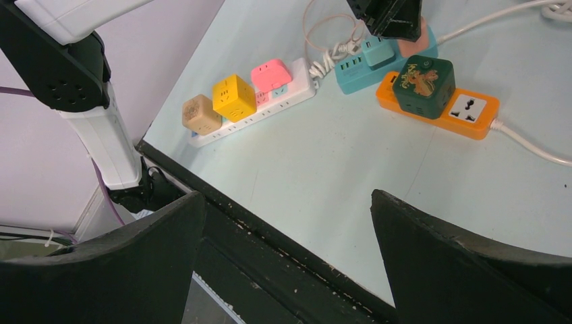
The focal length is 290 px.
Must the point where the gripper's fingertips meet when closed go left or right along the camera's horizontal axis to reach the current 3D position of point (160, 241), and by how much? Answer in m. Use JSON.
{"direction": "left", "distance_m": 0.043}

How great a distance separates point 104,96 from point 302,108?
0.321m

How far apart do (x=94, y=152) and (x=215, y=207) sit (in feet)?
0.754

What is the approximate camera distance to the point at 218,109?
53.3cm

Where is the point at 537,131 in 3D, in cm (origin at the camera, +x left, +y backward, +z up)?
(-30.7, -35.4, 3.9)

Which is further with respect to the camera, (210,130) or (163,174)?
(163,174)

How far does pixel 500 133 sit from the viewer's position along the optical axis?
37.3 centimetres

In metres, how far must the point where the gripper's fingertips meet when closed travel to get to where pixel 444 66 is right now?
0.301

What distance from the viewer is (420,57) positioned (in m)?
0.364

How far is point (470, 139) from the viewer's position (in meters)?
0.388

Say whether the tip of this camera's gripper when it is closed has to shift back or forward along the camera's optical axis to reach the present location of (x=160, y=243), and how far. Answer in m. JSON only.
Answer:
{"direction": "back", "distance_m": 0.053}

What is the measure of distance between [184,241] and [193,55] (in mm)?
789

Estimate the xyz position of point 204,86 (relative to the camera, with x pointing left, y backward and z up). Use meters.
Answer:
(0.210, -0.726, 0.193)

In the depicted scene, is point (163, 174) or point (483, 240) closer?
point (483, 240)

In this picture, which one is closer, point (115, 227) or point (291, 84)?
point (291, 84)

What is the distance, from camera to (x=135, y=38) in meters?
0.758

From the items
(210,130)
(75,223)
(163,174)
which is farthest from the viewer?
(75,223)

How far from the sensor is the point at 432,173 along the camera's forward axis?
398mm

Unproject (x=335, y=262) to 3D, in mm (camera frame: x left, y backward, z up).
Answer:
(-69, -423, -146)

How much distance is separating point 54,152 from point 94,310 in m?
0.836

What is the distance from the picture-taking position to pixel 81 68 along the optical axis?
30.3 centimetres

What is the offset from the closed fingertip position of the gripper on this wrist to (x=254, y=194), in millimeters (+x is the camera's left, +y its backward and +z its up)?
(62, -387, -41)

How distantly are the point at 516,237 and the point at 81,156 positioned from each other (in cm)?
91.7

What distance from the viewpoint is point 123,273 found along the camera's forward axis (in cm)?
7.6

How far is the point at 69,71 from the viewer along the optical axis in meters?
0.298

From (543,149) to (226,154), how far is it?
1.663ft

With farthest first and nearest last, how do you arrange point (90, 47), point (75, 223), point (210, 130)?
point (75, 223)
point (210, 130)
point (90, 47)
